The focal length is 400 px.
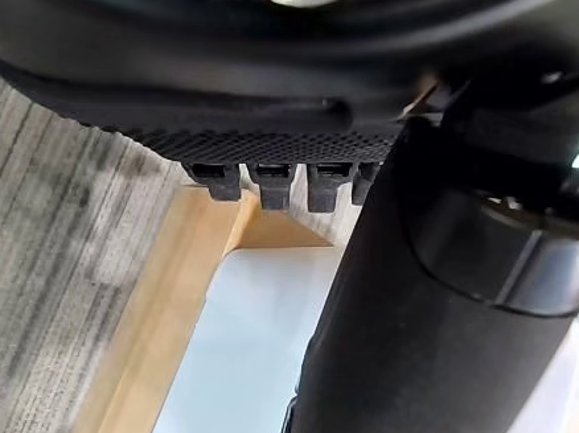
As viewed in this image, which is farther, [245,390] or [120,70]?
[245,390]

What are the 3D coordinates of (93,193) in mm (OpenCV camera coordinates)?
(-250, -29, 520)

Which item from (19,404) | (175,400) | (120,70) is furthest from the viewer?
(19,404)

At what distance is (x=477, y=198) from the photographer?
0.062 m

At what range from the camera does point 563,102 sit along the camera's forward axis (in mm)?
54

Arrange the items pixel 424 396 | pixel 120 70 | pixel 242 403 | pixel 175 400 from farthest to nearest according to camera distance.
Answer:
pixel 175 400, pixel 242 403, pixel 424 396, pixel 120 70

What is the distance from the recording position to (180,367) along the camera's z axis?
1.436 feet

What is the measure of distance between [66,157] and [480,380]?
534mm

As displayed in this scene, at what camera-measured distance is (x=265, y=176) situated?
14.3 cm

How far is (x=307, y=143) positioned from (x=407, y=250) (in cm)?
3.6

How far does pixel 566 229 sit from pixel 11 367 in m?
0.585

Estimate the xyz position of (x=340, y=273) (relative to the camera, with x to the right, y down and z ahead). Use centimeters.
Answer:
(1.1, 1.3, 8.7)

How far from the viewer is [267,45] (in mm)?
50

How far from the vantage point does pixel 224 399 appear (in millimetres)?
376

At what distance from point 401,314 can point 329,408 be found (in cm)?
3.1

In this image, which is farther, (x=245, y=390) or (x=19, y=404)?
(x=19, y=404)

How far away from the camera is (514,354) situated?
2.66 inches

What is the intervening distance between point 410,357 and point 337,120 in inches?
1.78

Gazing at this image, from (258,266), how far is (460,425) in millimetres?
350

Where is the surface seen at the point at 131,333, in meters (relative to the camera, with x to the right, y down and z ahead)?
(-0.206, 0.153, 0.524)

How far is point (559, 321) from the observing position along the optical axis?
0.066 metres

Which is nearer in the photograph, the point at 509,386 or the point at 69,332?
the point at 509,386

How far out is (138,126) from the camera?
0.070 meters
